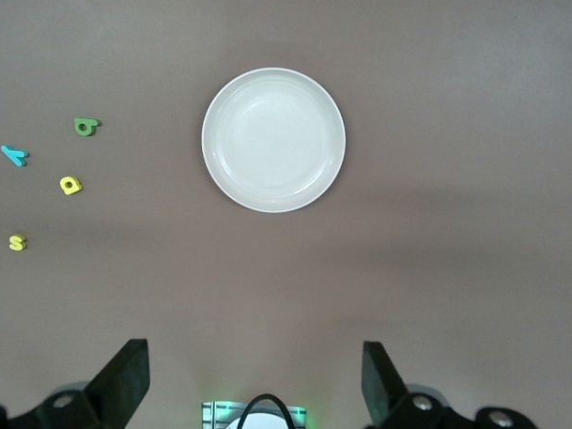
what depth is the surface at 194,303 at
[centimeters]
60.9 centimeters
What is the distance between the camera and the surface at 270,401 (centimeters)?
67.8 centimeters
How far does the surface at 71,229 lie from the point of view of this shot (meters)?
0.568 meters
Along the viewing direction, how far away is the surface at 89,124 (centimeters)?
51.3 centimeters
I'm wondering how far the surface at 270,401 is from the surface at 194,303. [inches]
9.7 inches
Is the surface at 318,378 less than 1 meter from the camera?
yes
